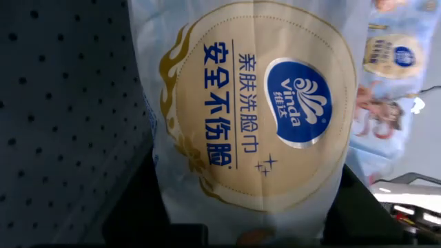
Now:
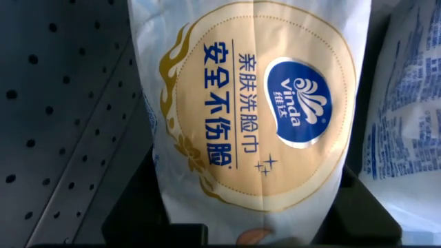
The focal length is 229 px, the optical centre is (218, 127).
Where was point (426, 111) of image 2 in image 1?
hidden
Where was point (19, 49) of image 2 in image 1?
[133, 47]
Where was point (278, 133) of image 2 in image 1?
moved
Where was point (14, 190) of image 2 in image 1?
[116, 117]
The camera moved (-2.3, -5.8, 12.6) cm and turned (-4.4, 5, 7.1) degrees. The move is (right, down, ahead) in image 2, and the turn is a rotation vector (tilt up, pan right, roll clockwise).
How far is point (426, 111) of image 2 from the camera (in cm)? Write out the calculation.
Match in image 1: hidden, so can't triangulate
Estimated depth ≈ 12.2 cm
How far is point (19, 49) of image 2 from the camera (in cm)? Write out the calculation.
Match in image 1: (133, 47)
Lens distortion: small
With the camera's turn undone = (133, 47) rotated by (4.4, -5, -7.1) degrees = (95, 36)
Parallax in x = 95 − 19 = 76 px
Pixels from centre = 95 − 218 = -123 px
Depth = (focal length × move right − pixels from centre × move ahead) ÷ parallax = (229 × (-2.3) − (-123) × 12.6) ÷ 76 = (-526.7 − (-1549.8)) ÷ 76 = 1023.1 ÷ 76 = 13.5 cm
